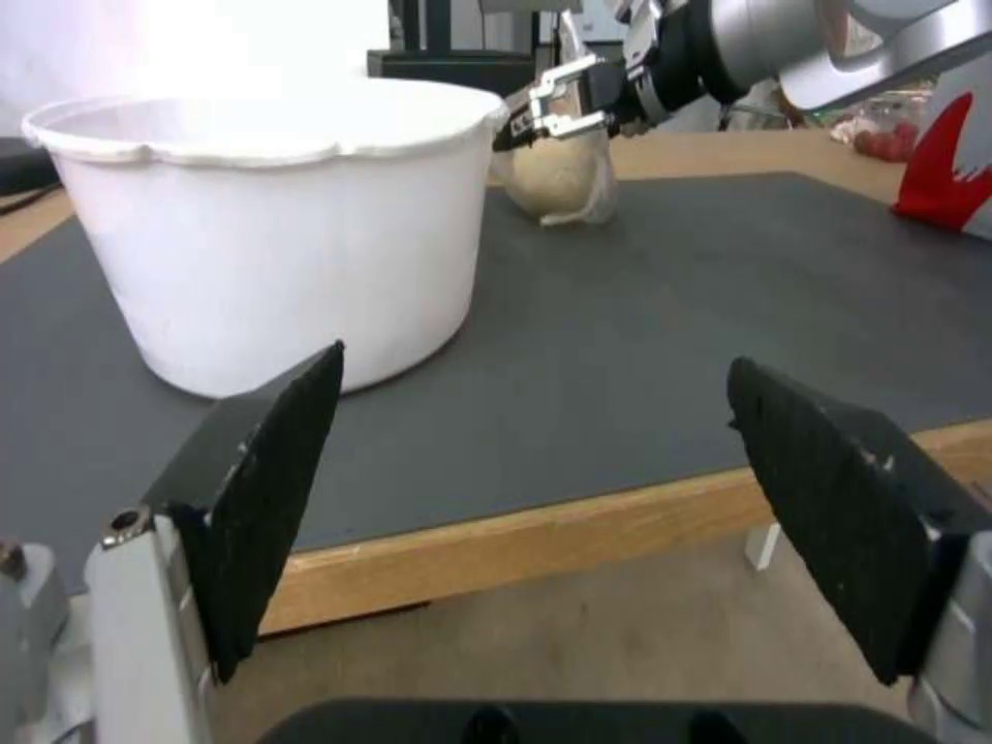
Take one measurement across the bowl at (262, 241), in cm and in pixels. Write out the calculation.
Physical size ≈ 18.7 cm
Opposite edges: (95, 255), (481, 224)
Size in the image = √((481 - 95)² + (255 - 224)²) = 387 px
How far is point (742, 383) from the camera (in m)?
0.123
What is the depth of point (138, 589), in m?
0.067
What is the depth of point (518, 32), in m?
2.669
